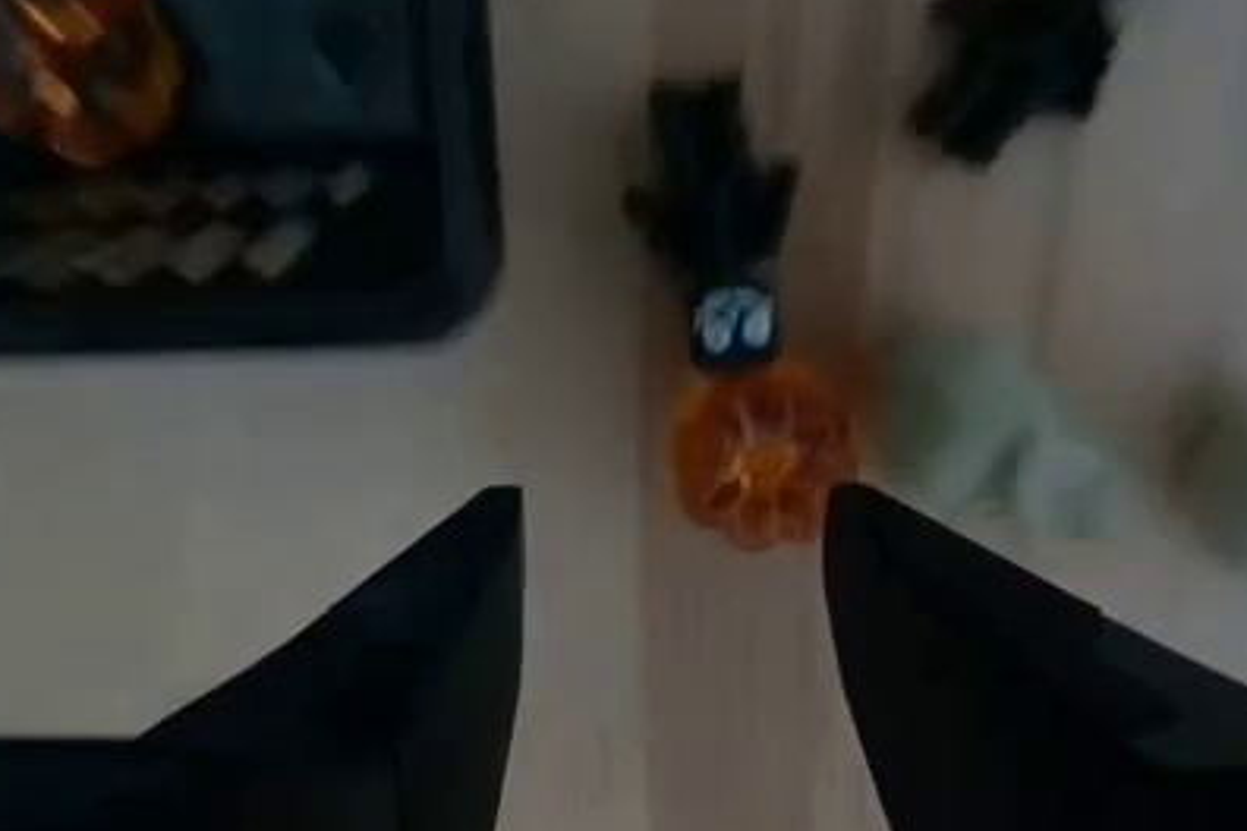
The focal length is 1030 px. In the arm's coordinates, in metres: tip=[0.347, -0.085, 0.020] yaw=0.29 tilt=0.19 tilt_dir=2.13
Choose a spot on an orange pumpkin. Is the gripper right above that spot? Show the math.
Orange pumpkin: at (754, 448)
Where the gripper would land: (663, 472)
Offset right in the image ~ 0.011 m
Offset up in the image ~ 0.004 m
Image right, in the arm's axes = (cos(yaw), sin(yaw)) = (cos(0.29), sin(0.29)) = (0.958, 0.286)
Image up, in the arm's axes = (-sin(yaw), cos(yaw)) = (-0.286, 0.958)
Move = offset right * image right + offset up * image up = 0.011 * (0.958, 0.286) + 0.004 * (-0.286, 0.958) = (0.009, 0.007) m
Target = tip + move = (0.347, -0.085) + (0.009, 0.007) = (0.356, -0.078) m
Length of the move = sqrt(0.009**2 + 0.007**2) = 0.011 m
Lined up (within 0.02 m)? 0.011 < 0.02, so yes
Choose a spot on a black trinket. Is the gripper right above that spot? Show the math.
Black trinket: at (719, 199)
Where the gripper would land: (663, 472)
Offset right in the image ~ 0.006 m
Offset up in the image ~ 0.034 m
Image right, in the arm's axes = (cos(yaw), sin(yaw)) = (cos(0.29), sin(0.29)) = (0.958, 0.286)
Image up, in the arm's axes = (-sin(yaw), cos(yaw)) = (-0.286, 0.958)
Move = offset right * image right + offset up * image up = 0.006 * (0.958, 0.286) + 0.034 * (-0.286, 0.958) = (-0.004, 0.034) m
Target = tip + move = (0.347, -0.085) + (-0.004, 0.034) = (0.343, -0.051) m
Length of the move = sqrt((-0.004)**2 + 0.034**2) = 0.034 m
Lined up (within 0.02 m)? 0.034 >= 0.02, so no
